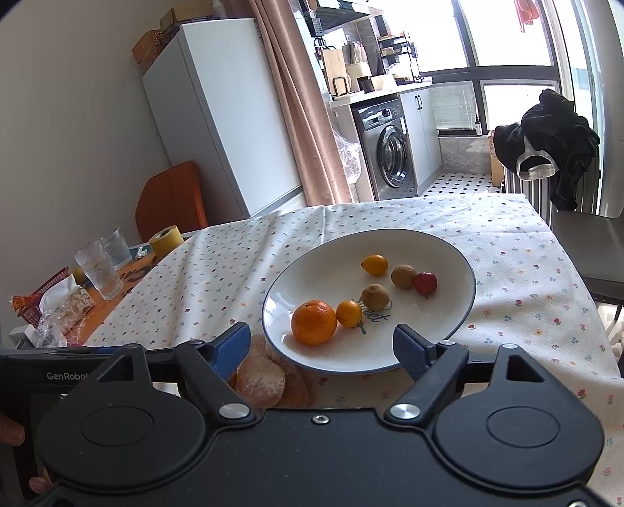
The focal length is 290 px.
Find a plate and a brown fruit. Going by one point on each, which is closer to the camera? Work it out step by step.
Plate: at (328, 273), depth ≈ 34.5 cm
Brown fruit: at (404, 273), depth ≈ 29.2 cm
Comparison: 29.2 < 34.5
Closer: brown fruit
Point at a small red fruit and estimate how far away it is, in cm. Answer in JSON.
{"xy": [425, 282], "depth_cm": 27.3}
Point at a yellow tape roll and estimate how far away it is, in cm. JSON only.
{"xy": [167, 240], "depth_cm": 60.4}
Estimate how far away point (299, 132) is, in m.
1.229
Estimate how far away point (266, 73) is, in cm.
107.2
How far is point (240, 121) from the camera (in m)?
1.035
